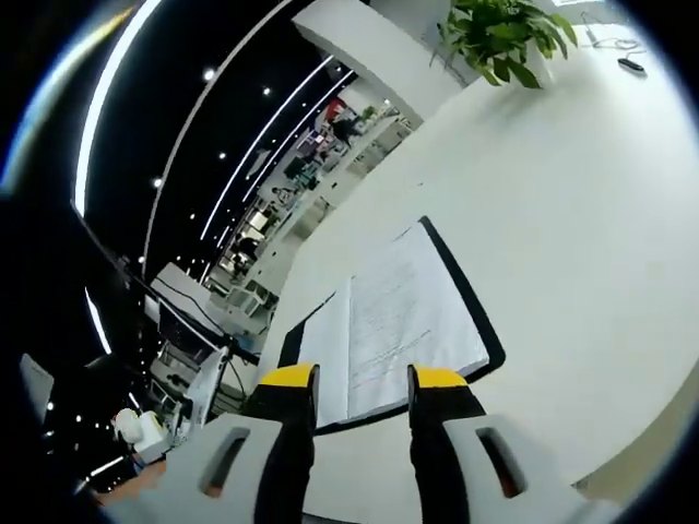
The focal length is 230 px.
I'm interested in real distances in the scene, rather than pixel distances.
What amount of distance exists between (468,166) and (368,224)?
1.054 ft

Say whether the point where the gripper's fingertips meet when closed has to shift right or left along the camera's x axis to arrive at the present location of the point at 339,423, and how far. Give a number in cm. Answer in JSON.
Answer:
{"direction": "left", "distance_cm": 3.1}

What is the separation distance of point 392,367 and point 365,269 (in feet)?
0.79

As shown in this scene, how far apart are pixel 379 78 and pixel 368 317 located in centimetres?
273.6

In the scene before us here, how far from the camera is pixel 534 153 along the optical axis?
0.859ft

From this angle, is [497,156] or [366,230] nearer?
[497,156]

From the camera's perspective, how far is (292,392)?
0.08 m

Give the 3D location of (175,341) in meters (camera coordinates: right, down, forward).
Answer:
(-0.664, 0.270, 0.605)

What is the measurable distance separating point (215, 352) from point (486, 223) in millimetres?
713

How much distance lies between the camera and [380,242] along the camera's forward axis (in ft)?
1.67

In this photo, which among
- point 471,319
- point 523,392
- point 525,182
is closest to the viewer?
point 523,392

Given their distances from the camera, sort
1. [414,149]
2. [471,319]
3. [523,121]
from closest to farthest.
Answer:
[471,319] < [523,121] < [414,149]

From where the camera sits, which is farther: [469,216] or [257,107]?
[257,107]

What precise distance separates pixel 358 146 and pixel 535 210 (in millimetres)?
2765

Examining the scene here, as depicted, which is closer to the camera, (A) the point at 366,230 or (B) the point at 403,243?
(B) the point at 403,243

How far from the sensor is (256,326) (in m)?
3.26

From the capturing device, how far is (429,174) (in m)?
0.52

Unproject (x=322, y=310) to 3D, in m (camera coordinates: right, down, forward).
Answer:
(-0.084, 0.102, 0.523)

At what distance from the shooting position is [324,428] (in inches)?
10.94

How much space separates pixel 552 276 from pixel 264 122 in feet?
18.00

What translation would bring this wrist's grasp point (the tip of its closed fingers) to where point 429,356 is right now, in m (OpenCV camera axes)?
(0.071, 0.034, 0.098)

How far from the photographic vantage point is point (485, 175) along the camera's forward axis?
342mm

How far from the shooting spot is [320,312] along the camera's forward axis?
1.728 ft

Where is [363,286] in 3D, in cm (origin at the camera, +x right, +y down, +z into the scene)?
(0.8, 3.7, 42.6)

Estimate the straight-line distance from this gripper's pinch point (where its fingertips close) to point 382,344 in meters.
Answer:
0.17

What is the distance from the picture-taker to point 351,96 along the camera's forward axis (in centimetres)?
521.7

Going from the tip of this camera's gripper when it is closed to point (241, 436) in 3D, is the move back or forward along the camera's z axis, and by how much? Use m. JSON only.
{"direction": "back", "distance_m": 0.076}
